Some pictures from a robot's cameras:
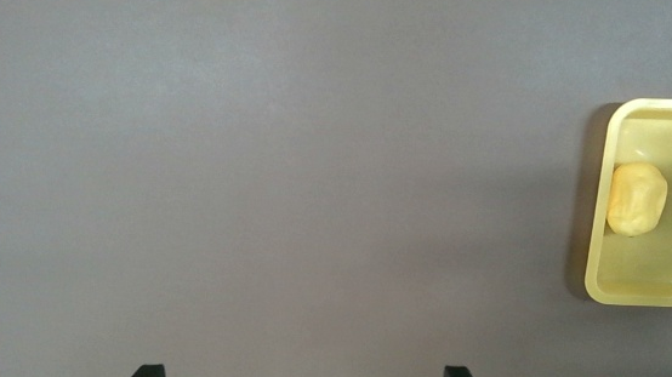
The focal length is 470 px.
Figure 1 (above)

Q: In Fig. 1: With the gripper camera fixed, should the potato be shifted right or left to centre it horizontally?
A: Left.
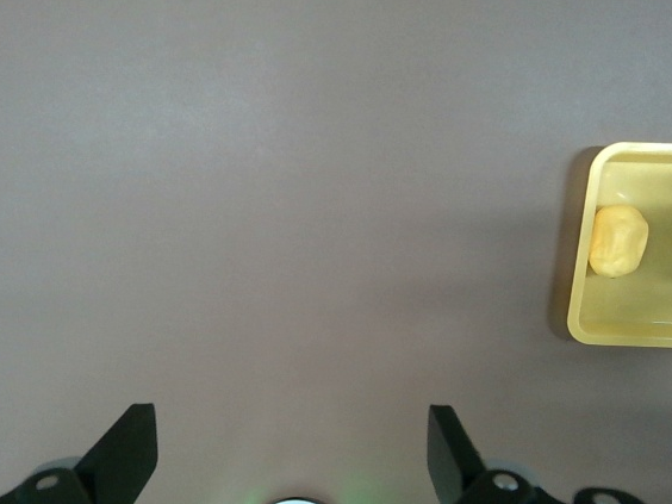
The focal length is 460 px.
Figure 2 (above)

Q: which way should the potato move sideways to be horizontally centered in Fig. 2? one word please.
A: Left.
